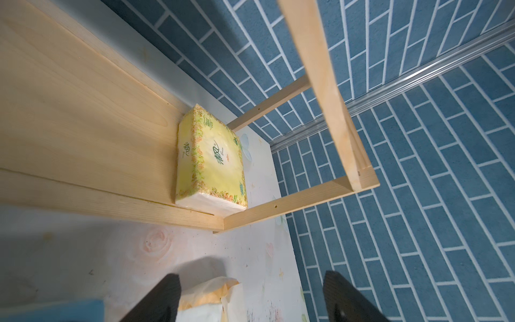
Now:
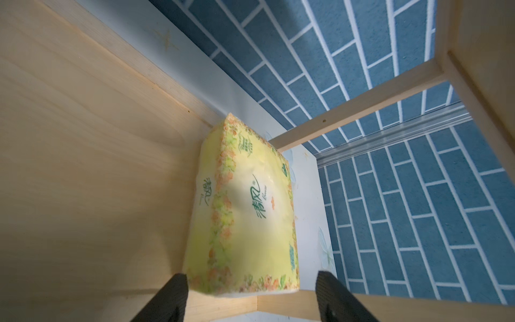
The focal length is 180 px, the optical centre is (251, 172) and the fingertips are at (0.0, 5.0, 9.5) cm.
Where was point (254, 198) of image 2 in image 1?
[215, 153]
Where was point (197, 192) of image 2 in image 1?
[179, 152]
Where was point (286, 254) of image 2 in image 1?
[237, 186]
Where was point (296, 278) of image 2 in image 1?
[244, 200]
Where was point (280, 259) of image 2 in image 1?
[234, 187]
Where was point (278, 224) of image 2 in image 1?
[231, 170]
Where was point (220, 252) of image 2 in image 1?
[198, 174]
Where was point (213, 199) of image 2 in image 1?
[191, 151]
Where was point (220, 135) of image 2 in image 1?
[191, 117]
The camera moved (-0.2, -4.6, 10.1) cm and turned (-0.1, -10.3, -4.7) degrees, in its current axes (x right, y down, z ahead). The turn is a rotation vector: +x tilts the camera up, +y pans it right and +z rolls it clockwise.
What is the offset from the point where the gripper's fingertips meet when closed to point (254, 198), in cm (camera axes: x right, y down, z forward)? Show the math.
Same point in image 1: (215, 153)
Lens distortion: small
Corrected for the turn = (215, 153) rotated by (0.1, 10.3, 4.7) degrees = (249, 152)
Parallax in y = 152 - 198 = -46 px
Pixels from centre = 152 - 172 = -20 px
Depth = (focal length * move down - pixels from centre * move ahead) / parallax = (180 * (-4.6) - (-20) * 10.1) / (-46) = (-828 - (-202)) / (-46) = -626 / (-46) = 13.6 cm
Right of the camera ~ 0.2 cm
Down from the camera ~ 1.8 cm
From the fingertips = (right, down, depth) - fingertips = (0.2, 1.8, 13.6) - (0.0, 5.0, 9.5) = (0.2, -3.2, 4.1) cm
Between the fingers? no
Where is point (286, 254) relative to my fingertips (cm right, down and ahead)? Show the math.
Same point in image 1: (237, 186)
Lens distortion: small
Corrected for the turn = (237, 186) rotated by (0.1, 10.3, 4.7) degrees = (268, 186)
Parallax in y = 186 - 254 = -68 px
Pixels from centre = 186 - 172 = 14 px
Depth = (focal length * move down - pixels from centre * move ahead) / parallax = (180 * (-4.6) - 14 * 10.1) / (-68) = (-828 - 141.4) / (-68) = -969.4 / (-68) = 14.3 cm
Right of the camera ~ 2.7 cm
Down from the camera ~ 6.0 cm
From the fingertips = (right, down, depth) - fingertips = (2.7, 6.0, 14.3) - (0.0, 5.0, 9.5) = (2.7, 1.0, 4.8) cm
Between the fingers? no
